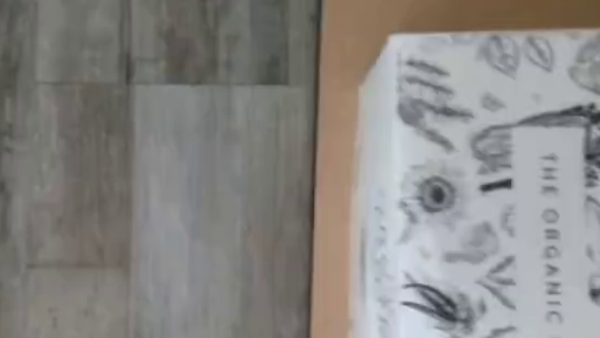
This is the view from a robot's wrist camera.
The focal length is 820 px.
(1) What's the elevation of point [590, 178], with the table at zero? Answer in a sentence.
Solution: It's 188 mm up.
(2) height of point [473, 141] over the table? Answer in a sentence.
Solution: It's 186 mm up.
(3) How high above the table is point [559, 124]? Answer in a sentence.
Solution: Its height is 187 mm.
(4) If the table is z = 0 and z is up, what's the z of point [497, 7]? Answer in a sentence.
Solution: Its height is 0 mm.
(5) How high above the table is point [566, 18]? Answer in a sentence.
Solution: Its height is 0 mm.
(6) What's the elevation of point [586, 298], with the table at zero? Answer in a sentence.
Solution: It's 190 mm up.
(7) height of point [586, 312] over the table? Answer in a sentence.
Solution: It's 190 mm up.
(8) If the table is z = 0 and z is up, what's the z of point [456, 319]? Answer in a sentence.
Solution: It's 187 mm up.
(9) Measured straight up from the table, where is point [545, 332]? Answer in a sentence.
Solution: Its height is 190 mm.
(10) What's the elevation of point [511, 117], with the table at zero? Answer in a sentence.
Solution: It's 186 mm up.
